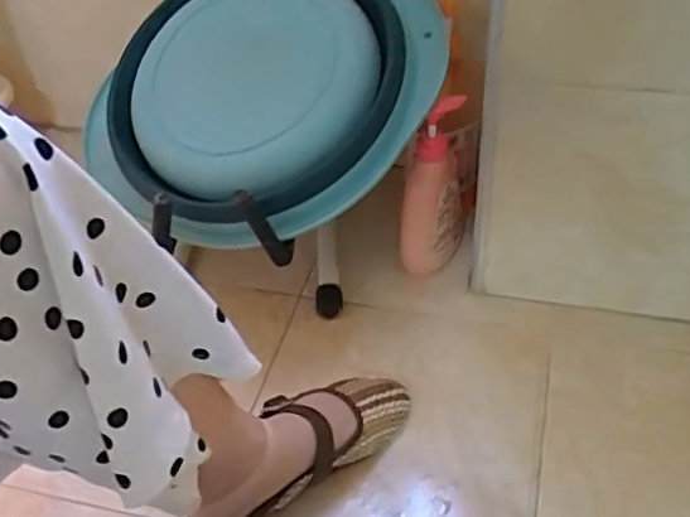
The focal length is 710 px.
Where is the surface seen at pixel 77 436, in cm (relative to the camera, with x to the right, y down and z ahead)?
(-14.6, 9.8, 39.7)

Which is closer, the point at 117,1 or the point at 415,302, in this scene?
the point at 415,302

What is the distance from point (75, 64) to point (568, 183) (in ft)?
2.35

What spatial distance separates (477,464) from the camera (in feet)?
2.23

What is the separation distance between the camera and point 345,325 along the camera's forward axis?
0.82 metres

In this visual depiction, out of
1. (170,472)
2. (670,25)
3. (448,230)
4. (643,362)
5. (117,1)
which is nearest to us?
(170,472)

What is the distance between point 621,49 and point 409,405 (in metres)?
0.41

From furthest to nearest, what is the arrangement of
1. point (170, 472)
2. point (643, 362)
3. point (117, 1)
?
point (117, 1), point (643, 362), point (170, 472)

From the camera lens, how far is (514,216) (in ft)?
2.63

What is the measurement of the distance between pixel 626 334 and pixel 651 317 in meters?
0.04

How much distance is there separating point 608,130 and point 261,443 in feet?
1.41

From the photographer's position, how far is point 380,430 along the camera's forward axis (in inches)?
27.30

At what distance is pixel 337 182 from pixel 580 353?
1.065 ft

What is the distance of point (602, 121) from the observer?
2.181 ft

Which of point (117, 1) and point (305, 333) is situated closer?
point (305, 333)

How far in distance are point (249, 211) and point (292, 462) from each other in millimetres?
246

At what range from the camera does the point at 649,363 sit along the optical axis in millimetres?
747

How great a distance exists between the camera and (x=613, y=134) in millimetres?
665

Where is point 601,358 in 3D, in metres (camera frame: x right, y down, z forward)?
(0.277, 0.109, 0.756)

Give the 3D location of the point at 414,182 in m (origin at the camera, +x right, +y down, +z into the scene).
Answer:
(0.077, -0.084, 0.782)

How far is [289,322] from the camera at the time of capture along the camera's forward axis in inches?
32.72

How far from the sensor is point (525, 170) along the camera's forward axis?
0.76 meters

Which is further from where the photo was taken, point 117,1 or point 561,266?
point 117,1
